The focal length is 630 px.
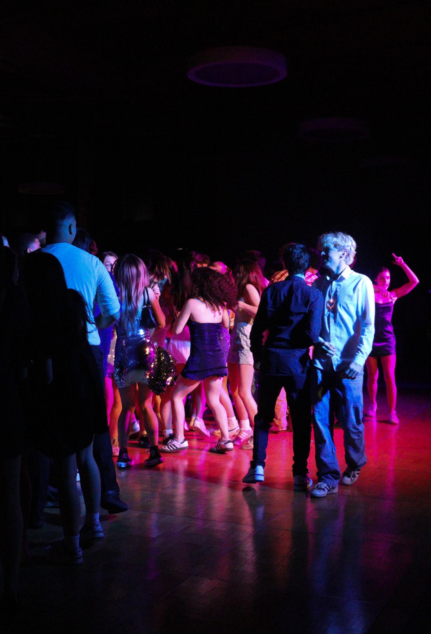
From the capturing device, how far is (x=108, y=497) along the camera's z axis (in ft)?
12.1

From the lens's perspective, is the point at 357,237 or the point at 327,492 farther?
the point at 357,237

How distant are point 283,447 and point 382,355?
73.2 inches

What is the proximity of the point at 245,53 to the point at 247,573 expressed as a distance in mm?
5445

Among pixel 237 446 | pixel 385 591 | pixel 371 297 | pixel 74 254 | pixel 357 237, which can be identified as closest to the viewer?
pixel 385 591

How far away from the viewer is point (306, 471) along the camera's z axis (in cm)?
436

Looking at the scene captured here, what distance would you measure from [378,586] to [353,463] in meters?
1.57

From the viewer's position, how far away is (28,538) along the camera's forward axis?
345 cm

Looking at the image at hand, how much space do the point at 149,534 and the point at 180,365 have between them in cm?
251

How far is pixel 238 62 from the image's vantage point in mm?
6676

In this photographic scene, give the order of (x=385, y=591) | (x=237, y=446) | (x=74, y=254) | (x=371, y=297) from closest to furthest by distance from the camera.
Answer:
1. (x=385, y=591)
2. (x=74, y=254)
3. (x=371, y=297)
4. (x=237, y=446)

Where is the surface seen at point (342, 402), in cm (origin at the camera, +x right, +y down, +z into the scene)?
(85, 57, 419)

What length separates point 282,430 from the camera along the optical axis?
252 inches

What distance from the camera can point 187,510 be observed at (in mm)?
3889

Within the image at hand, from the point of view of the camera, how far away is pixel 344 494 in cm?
424

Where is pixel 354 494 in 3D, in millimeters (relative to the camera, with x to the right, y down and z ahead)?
(940, 1199, 4246)

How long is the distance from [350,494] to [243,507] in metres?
0.80

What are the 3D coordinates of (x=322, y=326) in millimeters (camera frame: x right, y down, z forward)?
(722, 67, 4262)

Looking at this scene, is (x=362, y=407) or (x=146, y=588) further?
(x=362, y=407)

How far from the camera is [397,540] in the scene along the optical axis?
11.1ft

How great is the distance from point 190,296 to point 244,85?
3.28 m

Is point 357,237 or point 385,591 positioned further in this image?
point 357,237

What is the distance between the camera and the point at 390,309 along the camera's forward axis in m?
6.87
